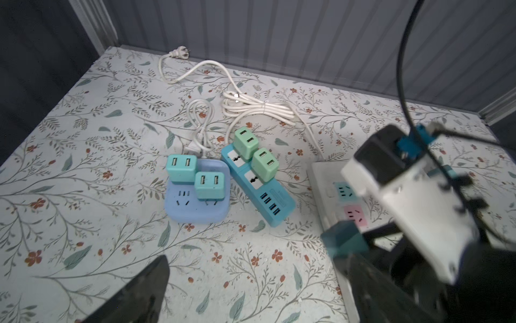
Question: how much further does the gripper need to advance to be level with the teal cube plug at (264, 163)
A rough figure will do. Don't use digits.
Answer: Seven inches

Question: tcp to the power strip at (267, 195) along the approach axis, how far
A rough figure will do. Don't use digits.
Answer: Seven inches

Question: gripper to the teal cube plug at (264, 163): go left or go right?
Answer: Right

